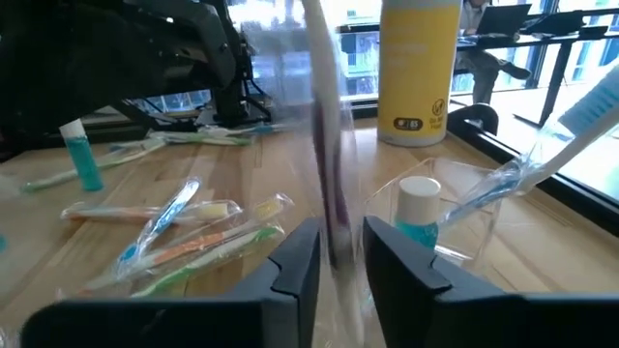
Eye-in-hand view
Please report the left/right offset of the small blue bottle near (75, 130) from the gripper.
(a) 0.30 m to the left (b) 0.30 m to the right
(a) 0.30 m to the left
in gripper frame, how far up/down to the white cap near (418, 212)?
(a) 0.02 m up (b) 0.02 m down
(b) 0.02 m down
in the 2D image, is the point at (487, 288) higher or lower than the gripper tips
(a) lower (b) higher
(a) lower
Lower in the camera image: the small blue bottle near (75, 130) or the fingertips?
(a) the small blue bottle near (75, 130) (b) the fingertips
(b) the fingertips
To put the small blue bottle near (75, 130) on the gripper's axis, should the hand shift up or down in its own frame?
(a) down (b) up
(a) down
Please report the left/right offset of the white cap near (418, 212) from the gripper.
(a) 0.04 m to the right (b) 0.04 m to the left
(a) 0.04 m to the right
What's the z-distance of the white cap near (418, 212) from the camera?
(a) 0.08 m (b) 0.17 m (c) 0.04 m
(b) 0.17 m
